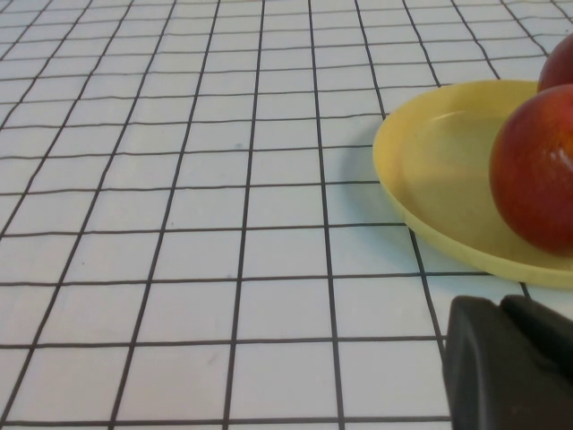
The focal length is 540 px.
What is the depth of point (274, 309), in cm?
26.5
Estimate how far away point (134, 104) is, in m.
0.42
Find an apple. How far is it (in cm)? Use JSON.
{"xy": [532, 150], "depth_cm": 24.5}
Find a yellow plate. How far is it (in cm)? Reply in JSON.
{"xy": [432, 145], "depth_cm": 35.5}
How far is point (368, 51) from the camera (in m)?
0.47
